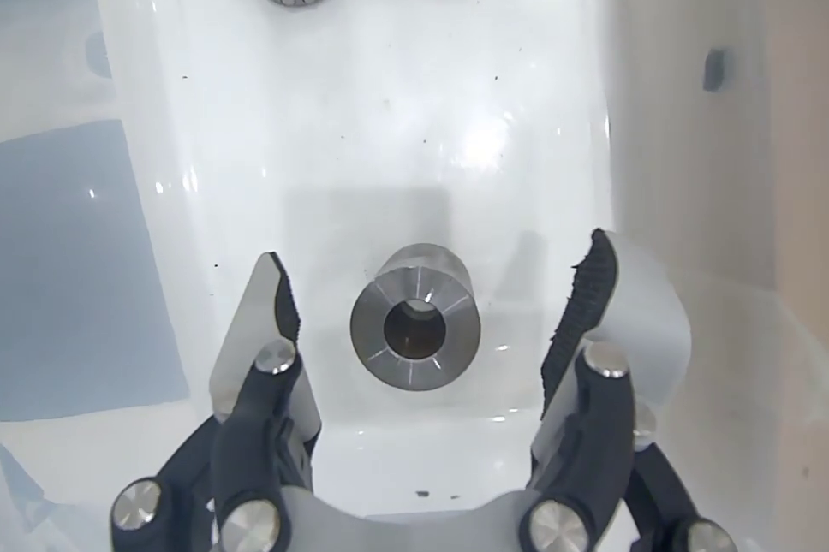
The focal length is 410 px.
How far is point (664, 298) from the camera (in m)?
0.088
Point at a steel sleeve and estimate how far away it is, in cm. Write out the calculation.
Position in the image: (414, 329)
Edges: (373, 280), (470, 362)
Size in the image = √((470 − 373)² + (362 − 280)²) = 127 px
Real size ≈ 3.6 cm
Depth = focal length × real size / size in the image = 410 × 3.6 / 127 = 11.6 cm
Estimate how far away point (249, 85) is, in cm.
16.0
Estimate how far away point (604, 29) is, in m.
0.146
